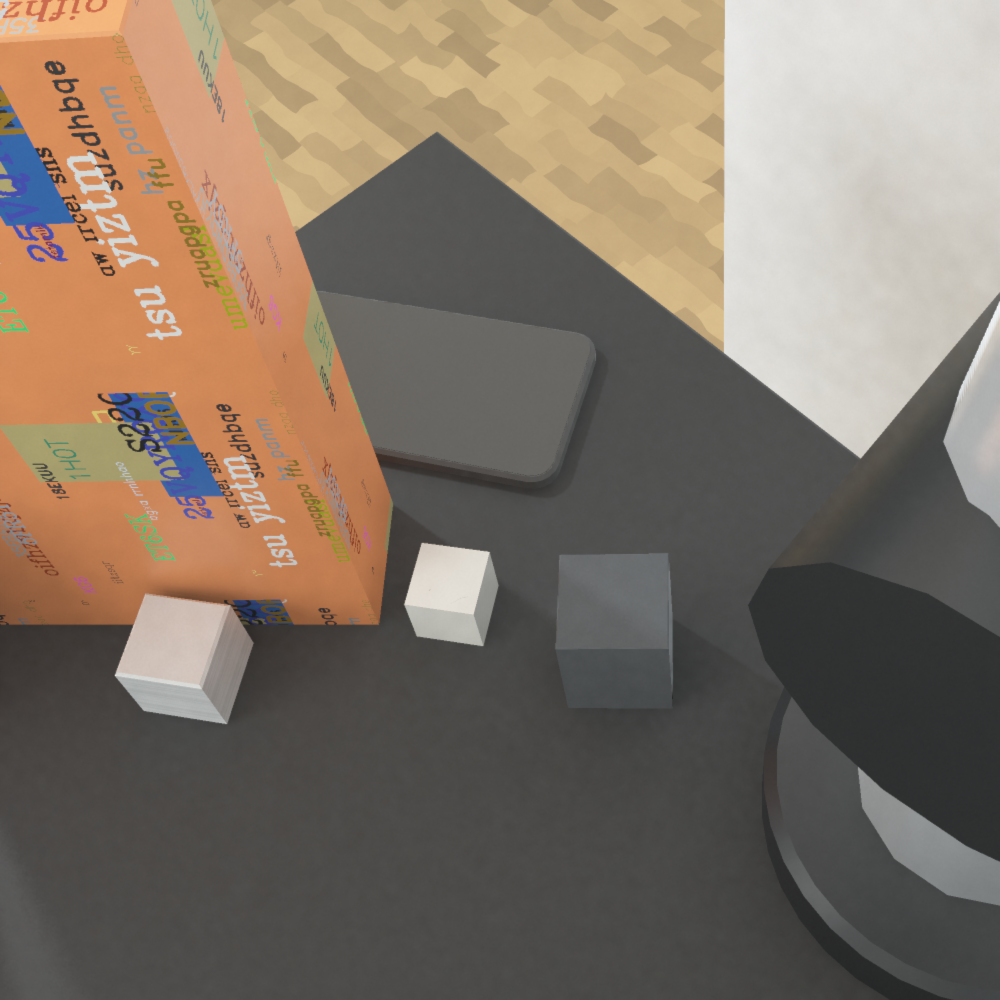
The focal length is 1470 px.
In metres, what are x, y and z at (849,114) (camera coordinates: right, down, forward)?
(0.186, -0.205, 0.785)

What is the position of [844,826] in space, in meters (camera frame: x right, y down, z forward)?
(0.109, 0.103, 0.465)

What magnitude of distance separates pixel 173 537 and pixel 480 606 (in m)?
0.113

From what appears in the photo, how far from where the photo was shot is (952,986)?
43.7 centimetres

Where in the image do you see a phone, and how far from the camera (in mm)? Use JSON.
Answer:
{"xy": [462, 388], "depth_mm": 607}

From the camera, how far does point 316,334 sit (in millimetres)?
478

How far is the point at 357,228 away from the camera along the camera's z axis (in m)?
0.672

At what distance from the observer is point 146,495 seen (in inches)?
19.32

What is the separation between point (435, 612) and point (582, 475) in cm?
9.1

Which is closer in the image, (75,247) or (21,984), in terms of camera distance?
(75,247)

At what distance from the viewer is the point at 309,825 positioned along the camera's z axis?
20.67 inches

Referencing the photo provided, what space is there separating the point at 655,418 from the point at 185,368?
0.753ft

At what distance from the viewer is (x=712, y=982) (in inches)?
18.87

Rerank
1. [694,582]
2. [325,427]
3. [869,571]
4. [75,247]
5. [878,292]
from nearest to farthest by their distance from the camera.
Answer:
1. [869,571]
2. [75,247]
3. [325,427]
4. [694,582]
5. [878,292]

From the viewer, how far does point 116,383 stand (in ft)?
1.430

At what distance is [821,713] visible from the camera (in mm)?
366

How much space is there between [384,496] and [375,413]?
46 millimetres

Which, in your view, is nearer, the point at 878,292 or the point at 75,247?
the point at 75,247
